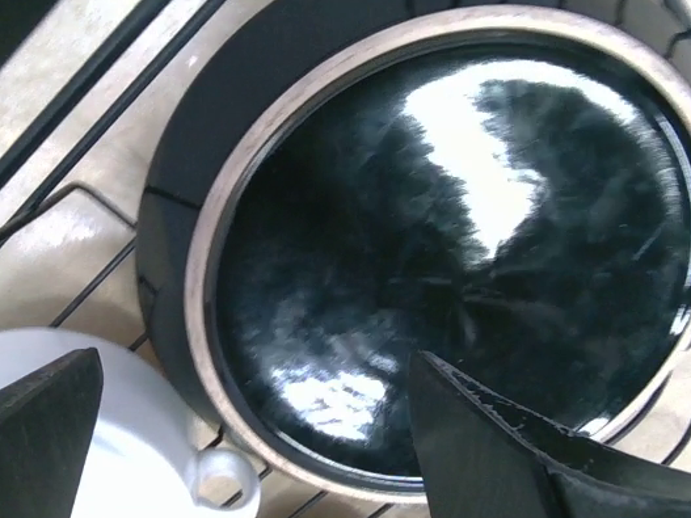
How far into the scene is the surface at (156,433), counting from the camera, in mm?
approximately 169 millimeters
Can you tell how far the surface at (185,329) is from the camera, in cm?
approximately 18.1 centimeters
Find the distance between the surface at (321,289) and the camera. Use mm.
approximately 173 millimeters
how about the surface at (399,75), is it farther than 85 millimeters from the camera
yes
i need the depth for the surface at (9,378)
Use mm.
approximately 153 millimeters
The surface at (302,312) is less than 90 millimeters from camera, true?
no
